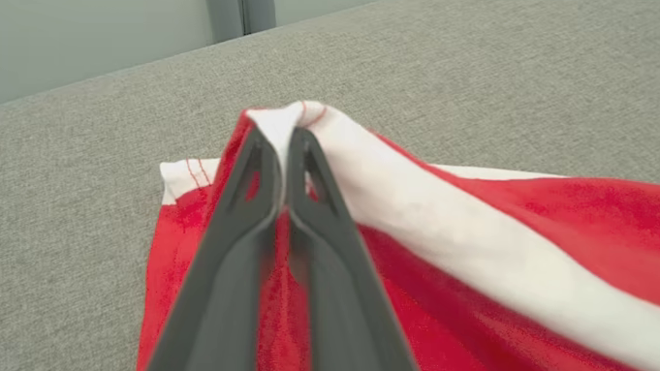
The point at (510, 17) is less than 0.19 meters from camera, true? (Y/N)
N
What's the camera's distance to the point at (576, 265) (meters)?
0.176
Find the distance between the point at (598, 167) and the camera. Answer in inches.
9.1
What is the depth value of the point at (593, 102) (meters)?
0.255
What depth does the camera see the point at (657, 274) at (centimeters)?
18.2
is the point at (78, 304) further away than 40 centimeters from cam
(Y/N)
N
